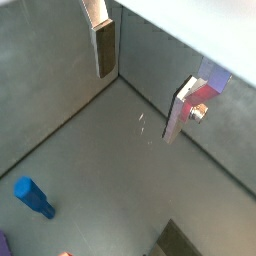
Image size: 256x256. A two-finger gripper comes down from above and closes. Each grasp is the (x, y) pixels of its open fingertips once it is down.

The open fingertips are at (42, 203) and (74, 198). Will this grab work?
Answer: No

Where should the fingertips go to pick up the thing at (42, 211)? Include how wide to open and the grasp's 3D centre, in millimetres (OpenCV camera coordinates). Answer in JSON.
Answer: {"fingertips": [[20, 215], [44, 179]], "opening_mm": 44, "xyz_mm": [-133, 74, 225]}

